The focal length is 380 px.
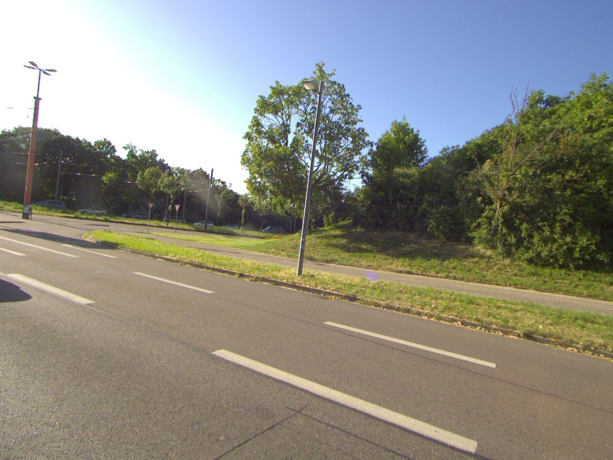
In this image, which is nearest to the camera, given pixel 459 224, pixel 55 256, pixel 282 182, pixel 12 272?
pixel 12 272

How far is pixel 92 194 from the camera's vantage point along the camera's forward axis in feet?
234

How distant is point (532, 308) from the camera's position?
32.4 ft

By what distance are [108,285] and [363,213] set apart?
1815 cm

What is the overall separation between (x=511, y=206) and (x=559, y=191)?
6.08 feet

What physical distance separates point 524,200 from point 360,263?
7400 millimetres

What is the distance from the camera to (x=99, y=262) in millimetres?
11675

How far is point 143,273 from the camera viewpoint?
10476 mm

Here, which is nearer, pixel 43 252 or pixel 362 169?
pixel 43 252

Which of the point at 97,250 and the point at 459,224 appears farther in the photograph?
the point at 459,224

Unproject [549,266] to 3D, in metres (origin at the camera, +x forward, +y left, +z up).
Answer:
(16.20, -10.15, -1.46)

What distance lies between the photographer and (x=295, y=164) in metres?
22.8

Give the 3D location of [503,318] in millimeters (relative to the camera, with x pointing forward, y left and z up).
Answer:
(8849, -4519, -1966)

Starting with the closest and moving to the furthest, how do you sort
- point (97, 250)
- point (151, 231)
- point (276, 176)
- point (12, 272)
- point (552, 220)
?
1. point (12, 272)
2. point (97, 250)
3. point (552, 220)
4. point (276, 176)
5. point (151, 231)

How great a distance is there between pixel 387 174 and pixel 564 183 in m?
9.13

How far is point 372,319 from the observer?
824 cm

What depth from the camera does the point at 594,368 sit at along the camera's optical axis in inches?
254

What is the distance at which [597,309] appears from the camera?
11119mm

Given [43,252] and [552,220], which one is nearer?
[43,252]

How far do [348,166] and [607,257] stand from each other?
14324mm

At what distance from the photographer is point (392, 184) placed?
76.8 feet

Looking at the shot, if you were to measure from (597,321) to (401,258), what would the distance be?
32.8ft

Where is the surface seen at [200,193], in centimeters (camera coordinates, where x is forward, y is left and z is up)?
(7751, 2188, 714)
